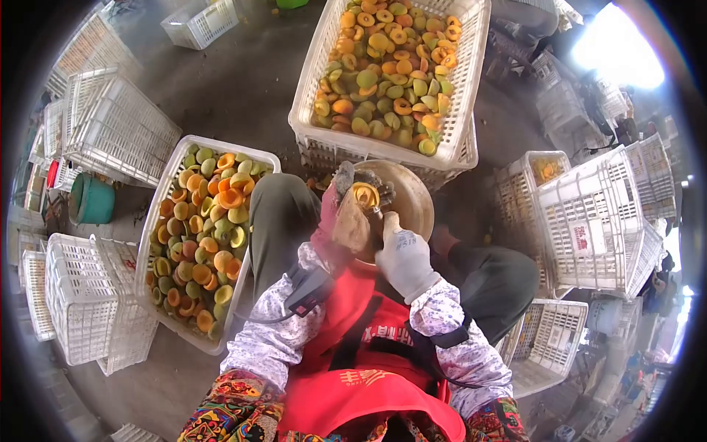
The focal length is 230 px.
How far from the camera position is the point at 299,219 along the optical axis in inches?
13.71

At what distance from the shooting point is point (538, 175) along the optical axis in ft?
1.903

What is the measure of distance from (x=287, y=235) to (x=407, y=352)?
0.287 meters

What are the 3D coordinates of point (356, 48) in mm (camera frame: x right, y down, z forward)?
(12, -473, 438)

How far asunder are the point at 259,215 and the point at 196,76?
1.023 metres

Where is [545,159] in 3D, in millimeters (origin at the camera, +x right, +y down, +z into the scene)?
(724, -277, 583)

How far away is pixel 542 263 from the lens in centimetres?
55.5

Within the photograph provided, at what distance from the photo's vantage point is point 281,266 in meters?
0.349

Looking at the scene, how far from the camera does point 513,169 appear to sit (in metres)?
0.621

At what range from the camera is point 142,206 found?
66.7cm

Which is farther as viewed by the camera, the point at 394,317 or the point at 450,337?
the point at 394,317

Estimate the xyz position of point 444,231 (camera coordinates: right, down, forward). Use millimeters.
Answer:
(317, -4, 734)

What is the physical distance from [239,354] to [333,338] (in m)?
0.161

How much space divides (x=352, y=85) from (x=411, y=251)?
1.515 feet

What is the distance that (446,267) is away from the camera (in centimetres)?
60.3

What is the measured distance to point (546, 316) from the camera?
731 mm

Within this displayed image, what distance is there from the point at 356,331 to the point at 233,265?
0.310 m

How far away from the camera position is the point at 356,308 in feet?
1.323

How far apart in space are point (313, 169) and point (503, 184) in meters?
0.690
